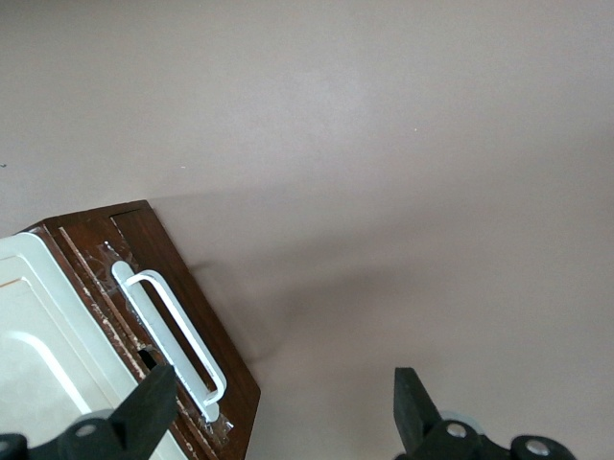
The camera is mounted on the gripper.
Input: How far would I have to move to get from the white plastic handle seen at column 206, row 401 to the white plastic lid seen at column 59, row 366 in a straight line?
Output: 161 mm
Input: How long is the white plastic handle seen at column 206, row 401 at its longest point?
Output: 168 mm
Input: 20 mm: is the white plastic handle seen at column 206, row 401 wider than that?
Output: Yes
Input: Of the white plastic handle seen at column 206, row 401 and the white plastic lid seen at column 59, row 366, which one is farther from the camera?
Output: The white plastic handle
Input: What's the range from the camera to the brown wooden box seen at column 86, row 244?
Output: 378 mm
